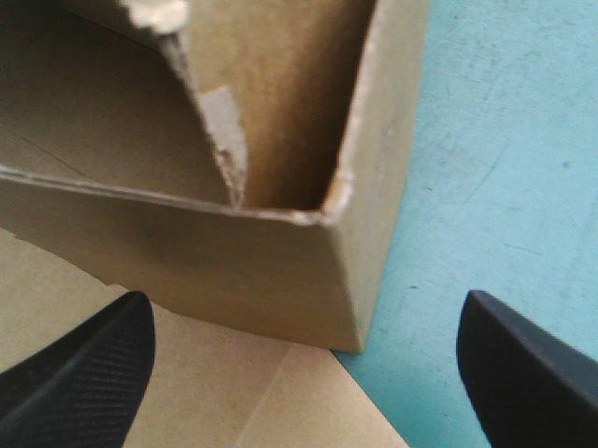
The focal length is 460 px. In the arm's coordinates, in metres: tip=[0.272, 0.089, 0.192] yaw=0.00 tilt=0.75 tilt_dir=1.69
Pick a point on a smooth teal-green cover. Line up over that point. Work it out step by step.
Smooth teal-green cover: pixel (499, 218)
Spot straight below the gripper: (320, 351)
Error right in the image ≈ 0.093 m
Error up in the image ≈ 0.070 m
Image right, in the arm's axes = (cos(yaw), sin(yaw)) = (cos(0.00), sin(0.00)) = (1.000, 0.000)
Image up, in the arm's axes = (-sin(yaw), cos(yaw)) = (0.000, 1.000)
Move = error right × image right + error up × image up = 0.093 × (1.000, 0.000) + 0.070 × (0.000, 1.000) = (0.093, 0.070) m
Goal = tip + move = (0.272, 0.089) + (0.093, 0.070) = (0.365, 0.159) m
Distance to move = √(0.093² + 0.070²) = 0.116 m
Lined up before moving (within 0.02 m)? 0.116 ≥ 0.02, so no
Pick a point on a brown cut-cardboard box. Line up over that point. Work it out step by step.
Brown cut-cardboard box: pixel (204, 151)
Spot straight below the gripper: (320, 351)
Error right in the image ≈ -0.071 m
Error up in the image ≈ 0.115 m
Image right, in the arm's axes = (cos(yaw), sin(yaw)) = (cos(0.00), sin(0.00)) = (1.000, 0.000)
Image up, in the arm's axes = (-sin(yaw), cos(yaw)) = (0.000, 1.000)
Move = error right × image right + error up × image up = -0.071 × (1.000, 0.000) + 0.115 × (0.000, 1.000) = (-0.071, 0.115) m
Goal = tip + move = (0.272, 0.089) + (-0.071, 0.115) = (0.201, 0.204) m
Distance to move = √((-0.071)² + 0.115²) = 0.135 m
Lined up before moving (within 0.02 m)? 0.135 ≥ 0.02, so no
